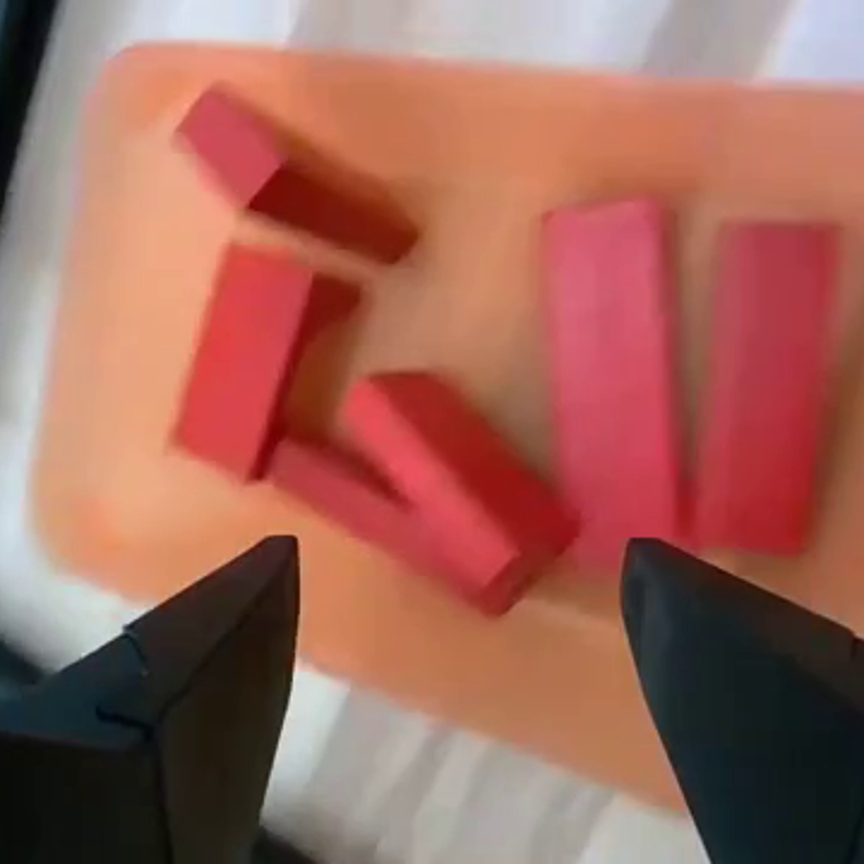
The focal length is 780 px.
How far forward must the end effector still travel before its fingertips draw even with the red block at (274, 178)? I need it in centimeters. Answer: Roughly 6.8 centimeters.
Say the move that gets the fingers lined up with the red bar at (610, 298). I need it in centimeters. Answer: Right by 4.1 centimeters, up by 2.4 centimeters.
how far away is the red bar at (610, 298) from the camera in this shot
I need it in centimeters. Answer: Roughly 18.5 centimeters.
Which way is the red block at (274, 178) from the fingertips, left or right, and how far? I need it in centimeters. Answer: Left by 3.5 centimeters.
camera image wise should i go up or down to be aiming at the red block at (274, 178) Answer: Up.
